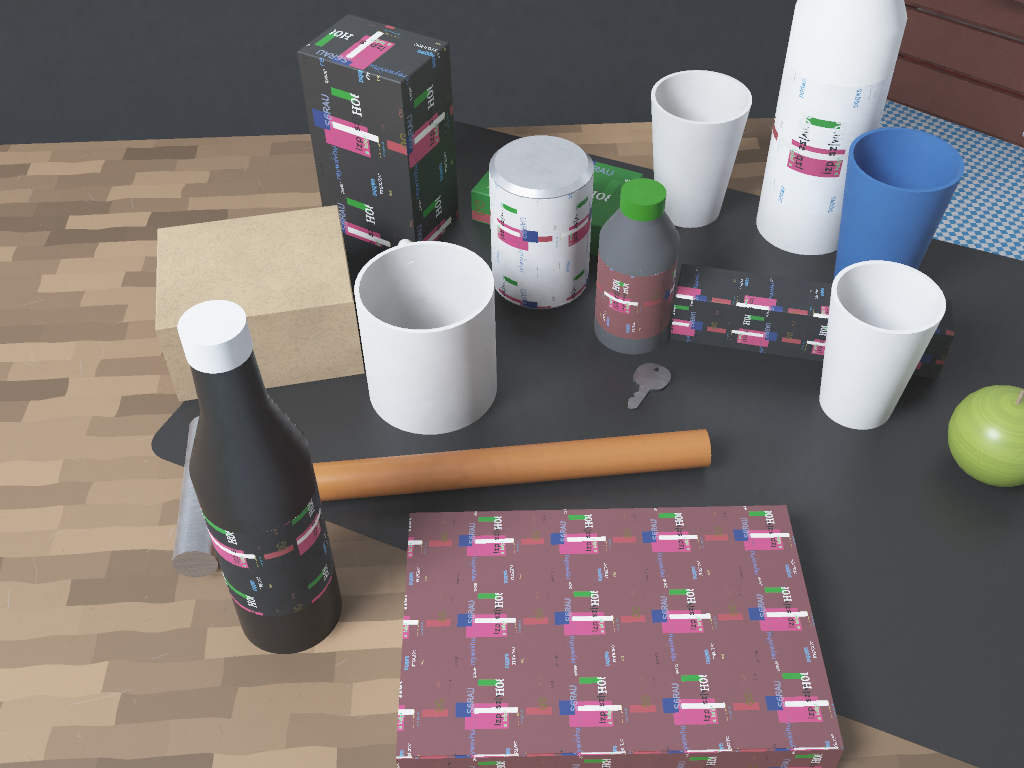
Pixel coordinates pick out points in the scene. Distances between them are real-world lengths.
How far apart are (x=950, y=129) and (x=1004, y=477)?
61.80 inches

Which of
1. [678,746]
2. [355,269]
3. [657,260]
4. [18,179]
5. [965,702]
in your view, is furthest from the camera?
[18,179]

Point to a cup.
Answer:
(891, 209)

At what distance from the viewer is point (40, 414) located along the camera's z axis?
77.3 cm

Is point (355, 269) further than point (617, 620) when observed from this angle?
Yes

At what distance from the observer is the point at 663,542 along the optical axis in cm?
66.1

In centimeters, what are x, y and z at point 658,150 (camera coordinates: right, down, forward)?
(11.4, -18.2, 87.1)

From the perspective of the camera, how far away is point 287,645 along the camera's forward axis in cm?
63.4

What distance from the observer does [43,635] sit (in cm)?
65.1

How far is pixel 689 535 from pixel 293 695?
0.246 meters

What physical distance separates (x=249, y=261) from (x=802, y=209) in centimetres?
41.5

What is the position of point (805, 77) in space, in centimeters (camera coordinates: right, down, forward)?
(20.6, -21.5, 78.6)

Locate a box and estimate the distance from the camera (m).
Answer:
(272,290), 0.754 m

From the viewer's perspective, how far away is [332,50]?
0.801m

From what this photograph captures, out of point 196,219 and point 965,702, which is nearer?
point 965,702

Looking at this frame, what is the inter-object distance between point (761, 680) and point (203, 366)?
0.333m

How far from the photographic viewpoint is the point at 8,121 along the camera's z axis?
46.47 inches

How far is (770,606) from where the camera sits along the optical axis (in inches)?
24.80

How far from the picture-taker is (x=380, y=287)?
0.756m
